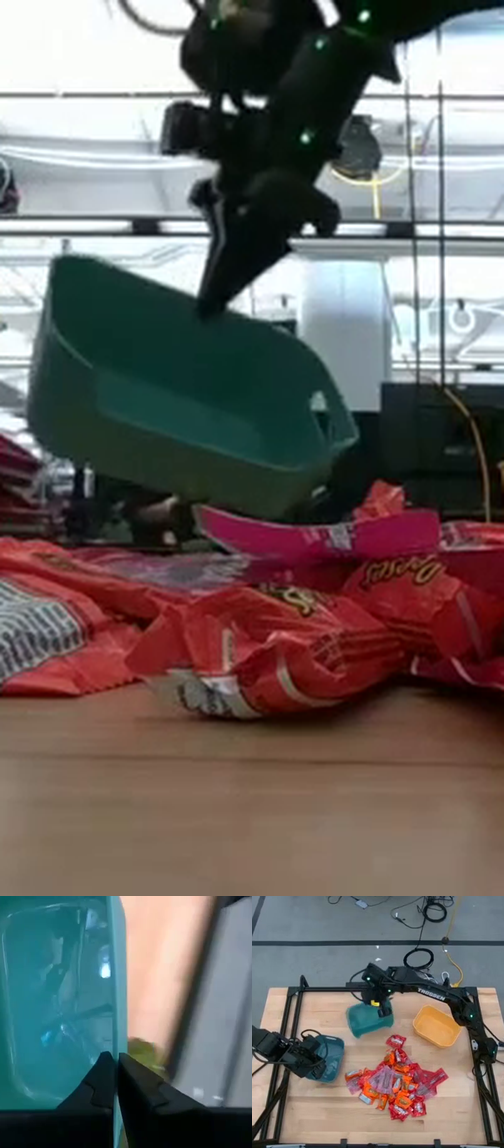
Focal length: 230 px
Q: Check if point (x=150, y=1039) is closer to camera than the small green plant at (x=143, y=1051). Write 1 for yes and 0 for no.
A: 0
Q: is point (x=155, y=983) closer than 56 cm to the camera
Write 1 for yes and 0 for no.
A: 1
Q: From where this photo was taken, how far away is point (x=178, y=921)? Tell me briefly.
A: 38 cm, roughly.
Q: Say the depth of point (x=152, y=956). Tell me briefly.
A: 35 cm or so.
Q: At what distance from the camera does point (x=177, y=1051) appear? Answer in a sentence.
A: It's roughly 35 cm from the lens.
